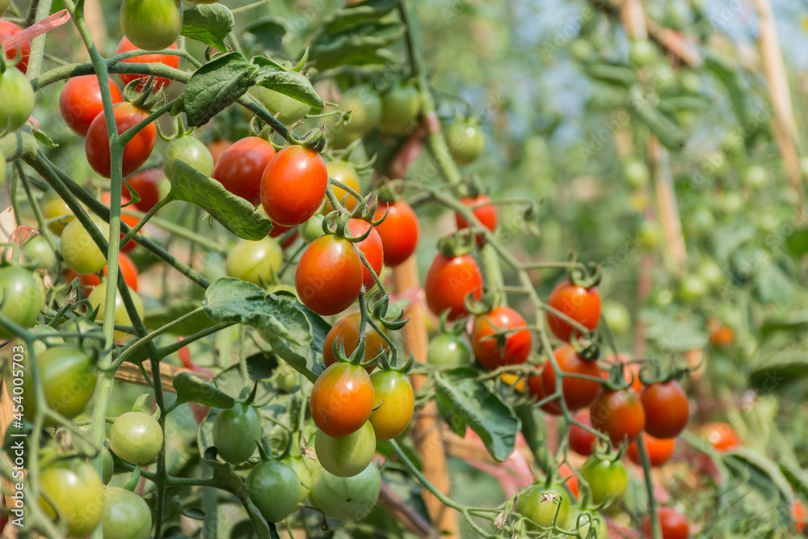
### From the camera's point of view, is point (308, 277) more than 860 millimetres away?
no

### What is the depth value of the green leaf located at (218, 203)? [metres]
0.497 metres or so.

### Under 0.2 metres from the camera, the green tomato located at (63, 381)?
no

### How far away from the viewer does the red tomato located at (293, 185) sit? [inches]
I'd say 19.7 inches.

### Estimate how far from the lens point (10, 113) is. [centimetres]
43.8 centimetres or so.

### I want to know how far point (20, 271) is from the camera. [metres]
Close to 0.439 metres.

